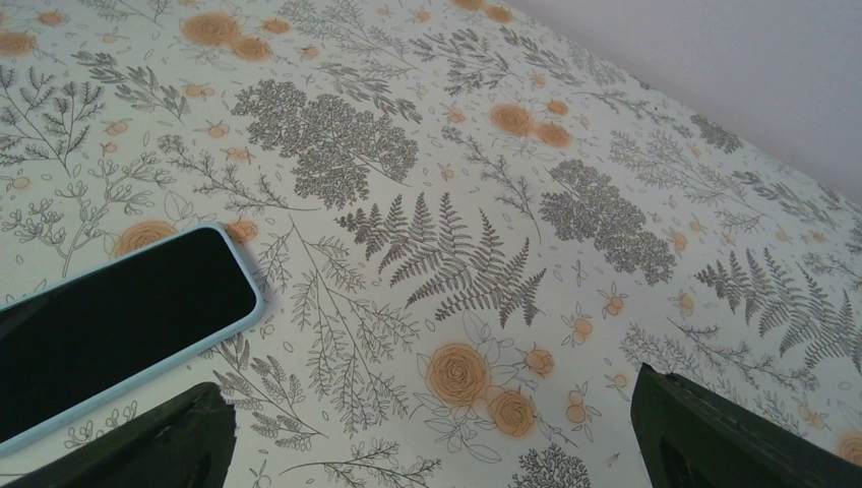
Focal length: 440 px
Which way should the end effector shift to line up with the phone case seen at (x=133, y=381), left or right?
Left

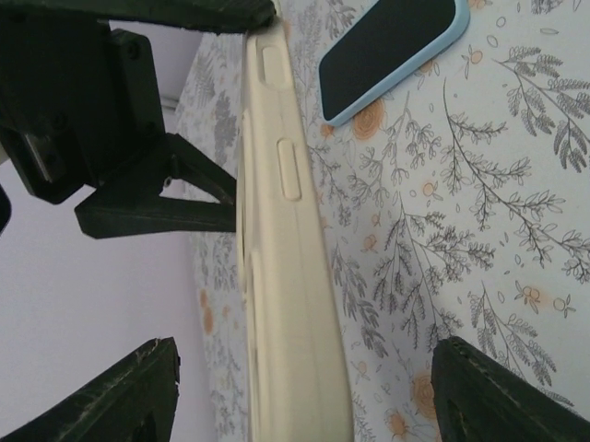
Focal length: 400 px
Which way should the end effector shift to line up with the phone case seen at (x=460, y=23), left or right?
Right

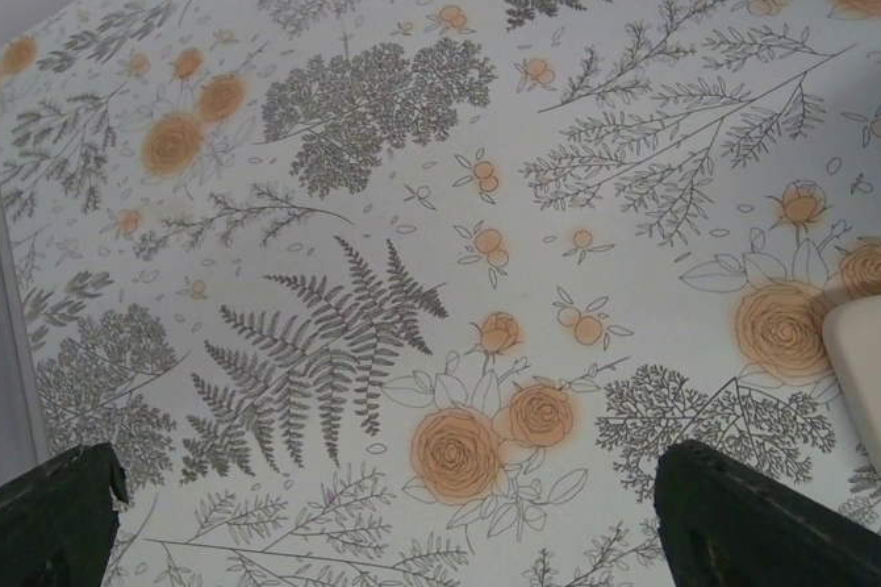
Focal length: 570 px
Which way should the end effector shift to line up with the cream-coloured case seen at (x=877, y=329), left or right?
Right

